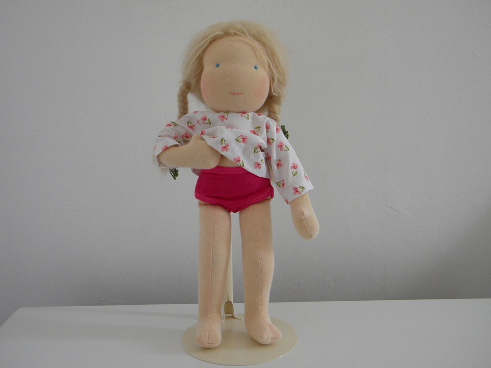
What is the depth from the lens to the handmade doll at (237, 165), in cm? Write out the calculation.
Edge pixels: (204, 30), (273, 343)
Actual size across the view ~ 40.1 cm
Size in the image = sqrt((273 - 204)**2 + (343 - 30)**2) = 321 px
Focal length ~ 580 px
Depth = focal length * actual size / size in the image = 580 * 40.1 / 321 = 72.5 cm
